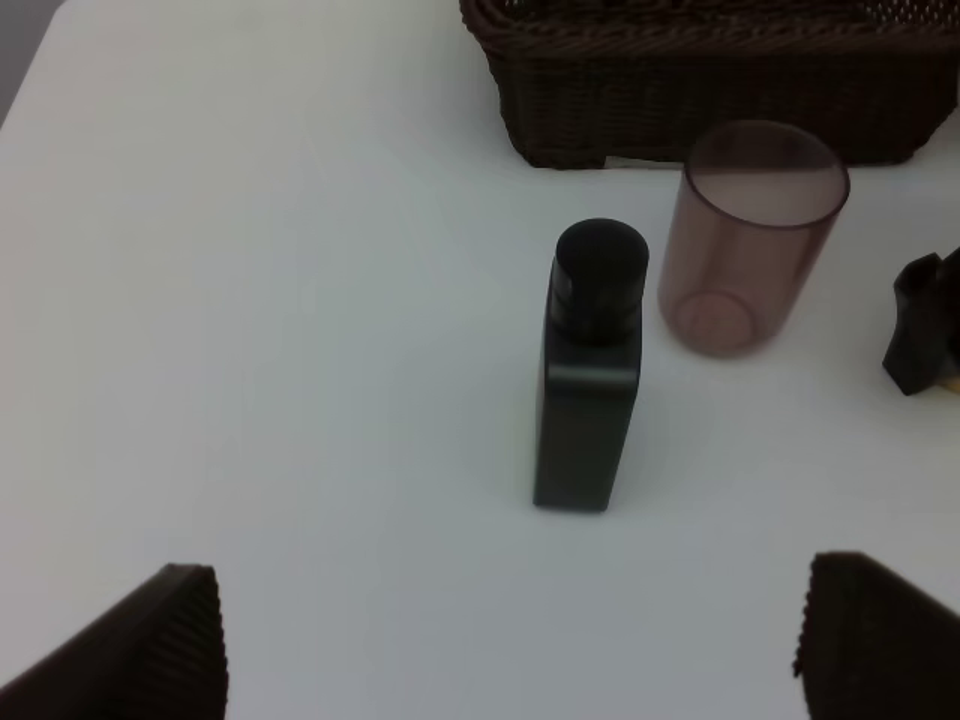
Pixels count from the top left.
What is the two-direction offset between the gripper axis and the dark brown basket @ <602, 78>? Roughly is fine. Reply in plain English. Needs 55 millimetres right and 29 millimetres up to point at the dark brown basket @ <602, 78>.
Is the mauve cup @ <765, 191> right of the gripper or left of it? Reply in plain English. Going by the photo, right.
Are the gripper and the dark pump bottle @ <591, 323> aligned to within 25 millimetres? Write 1 for yes and 0 for no. 0
From where this photo was taken, how far away is the dark pump bottle @ <591, 323>? Roughly is fine. Reply in plain English. 306 millimetres, roughly.
How much more must the gripper move forward for its fingers to be level with the dark brown basket @ <602, 78>? Roughly is fine. Reply in plain English. Something like 361 millimetres.
